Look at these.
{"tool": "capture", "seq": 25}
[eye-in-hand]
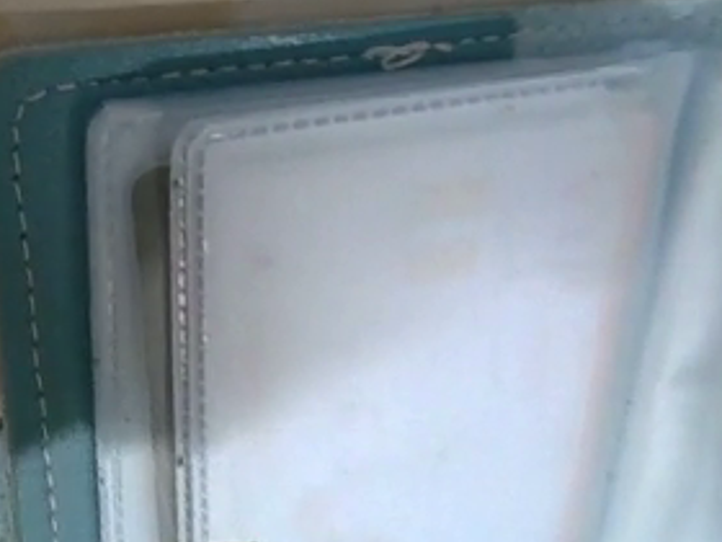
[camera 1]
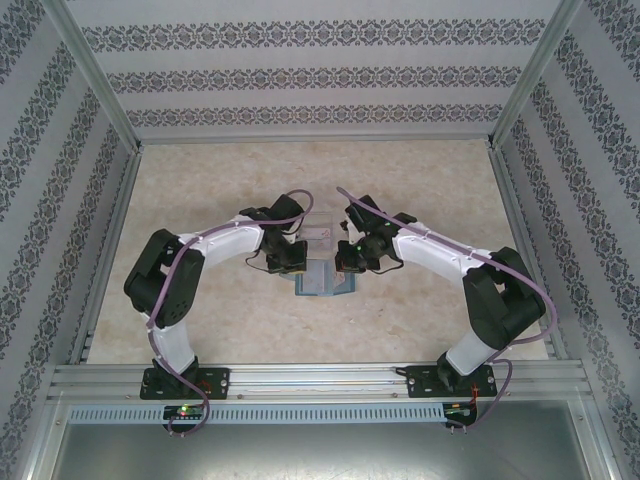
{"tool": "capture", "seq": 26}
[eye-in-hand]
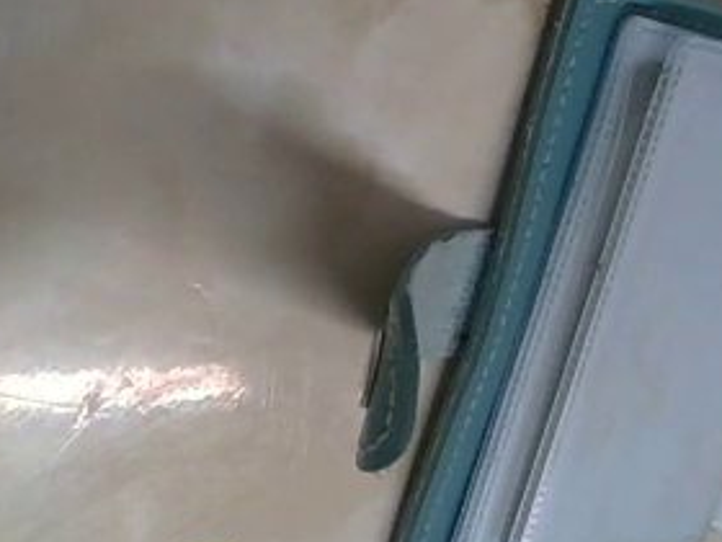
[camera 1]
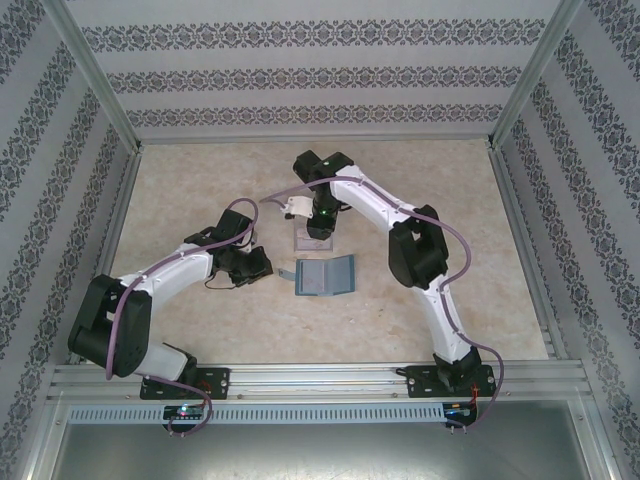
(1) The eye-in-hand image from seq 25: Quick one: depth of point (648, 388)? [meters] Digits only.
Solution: 0.138
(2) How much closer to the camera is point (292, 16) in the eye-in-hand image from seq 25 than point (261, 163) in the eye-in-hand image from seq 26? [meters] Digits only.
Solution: 0.032
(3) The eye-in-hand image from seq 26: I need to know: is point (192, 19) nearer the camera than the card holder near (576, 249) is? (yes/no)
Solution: yes
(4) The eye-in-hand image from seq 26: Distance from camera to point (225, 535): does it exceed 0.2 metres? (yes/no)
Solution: no
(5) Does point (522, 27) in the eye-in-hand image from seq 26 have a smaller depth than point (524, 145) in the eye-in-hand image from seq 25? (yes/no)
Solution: no
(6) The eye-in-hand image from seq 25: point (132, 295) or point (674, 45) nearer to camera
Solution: point (132, 295)
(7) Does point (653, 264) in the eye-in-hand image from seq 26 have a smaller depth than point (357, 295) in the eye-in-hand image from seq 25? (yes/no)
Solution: no
